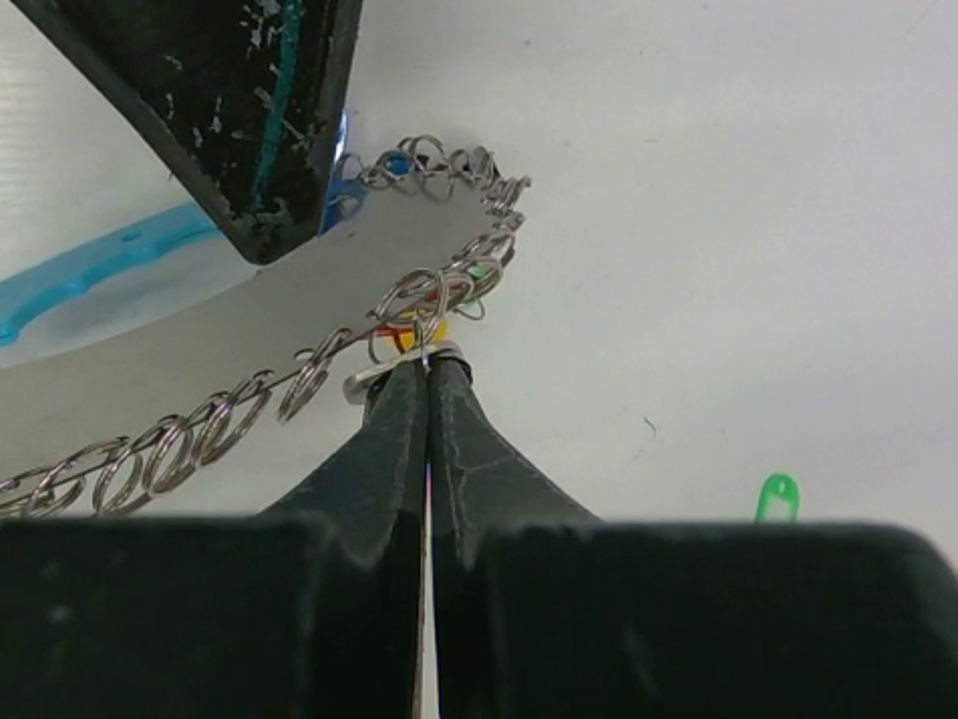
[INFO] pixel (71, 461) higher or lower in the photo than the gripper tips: Lower.
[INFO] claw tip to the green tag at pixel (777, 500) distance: 27.4 cm.
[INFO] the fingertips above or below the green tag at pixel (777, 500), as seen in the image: Above.
